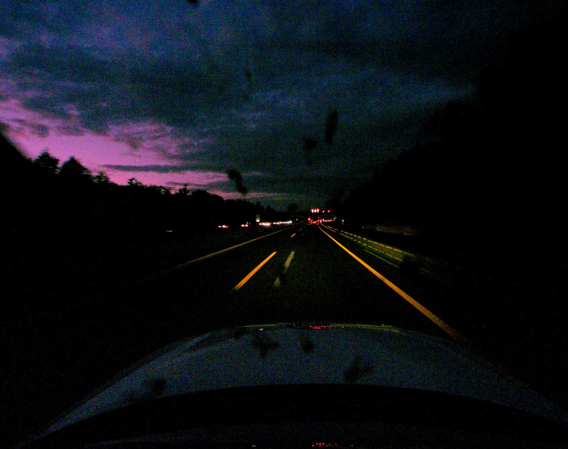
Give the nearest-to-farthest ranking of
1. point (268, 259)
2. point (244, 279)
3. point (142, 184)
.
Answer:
point (244, 279) < point (268, 259) < point (142, 184)

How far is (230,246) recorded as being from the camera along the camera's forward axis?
16565 mm

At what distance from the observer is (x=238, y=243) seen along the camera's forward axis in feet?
59.9

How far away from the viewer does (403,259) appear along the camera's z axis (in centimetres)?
826

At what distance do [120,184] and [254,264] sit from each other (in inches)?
3175

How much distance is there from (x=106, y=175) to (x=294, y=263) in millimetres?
61579

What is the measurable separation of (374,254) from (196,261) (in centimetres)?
707

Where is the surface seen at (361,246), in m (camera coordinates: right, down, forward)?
(4.27, 1.20, 14.70)

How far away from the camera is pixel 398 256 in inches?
351

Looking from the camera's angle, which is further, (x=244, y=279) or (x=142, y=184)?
(x=142, y=184)

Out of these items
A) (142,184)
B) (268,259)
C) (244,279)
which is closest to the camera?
(244,279)

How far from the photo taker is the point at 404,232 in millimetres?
17393

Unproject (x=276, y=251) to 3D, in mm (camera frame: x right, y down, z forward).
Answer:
(-312, 1311, 13265)

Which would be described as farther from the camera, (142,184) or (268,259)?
(142,184)

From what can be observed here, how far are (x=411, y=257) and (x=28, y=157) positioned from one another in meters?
14.8

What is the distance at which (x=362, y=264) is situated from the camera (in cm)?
894

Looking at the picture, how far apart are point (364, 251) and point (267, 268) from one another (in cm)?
543

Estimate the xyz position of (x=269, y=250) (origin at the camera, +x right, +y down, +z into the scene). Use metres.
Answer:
(-0.69, 1.30, 13.61)

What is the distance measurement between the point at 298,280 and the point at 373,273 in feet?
7.07

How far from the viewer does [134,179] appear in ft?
241

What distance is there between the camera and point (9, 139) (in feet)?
34.9

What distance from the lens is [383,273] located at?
23.9ft
